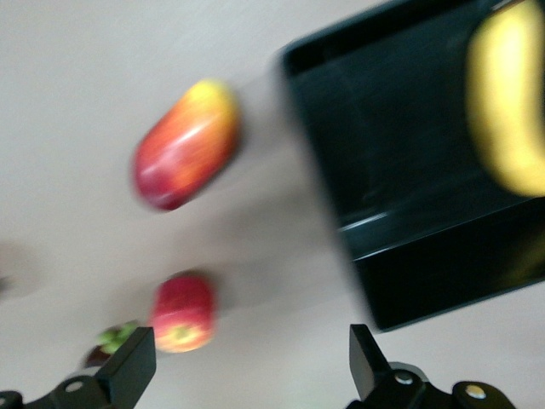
> Is the curved yellow banana near column 511, row 102 inside 50cm of the manipulator's finger tips? True or false?
true
> Is the small red apple near column 183, row 313 inside 9cm of the manipulator's finger tips? True or false?
false
> Is the glossy black plastic box near column 399, row 196 inside 40cm of the manipulator's finger tips? True or false?
true
> Is the oval red-yellow mango near column 186, row 145 inside 8.1cm of the manipulator's finger tips? True or false?
false
